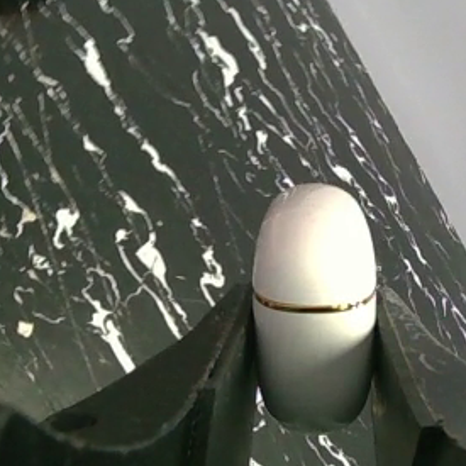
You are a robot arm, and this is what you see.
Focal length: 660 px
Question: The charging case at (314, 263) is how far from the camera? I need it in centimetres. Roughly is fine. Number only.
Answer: 11

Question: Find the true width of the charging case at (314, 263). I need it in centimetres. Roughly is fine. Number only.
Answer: 2

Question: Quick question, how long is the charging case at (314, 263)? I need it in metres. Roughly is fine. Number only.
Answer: 0.05

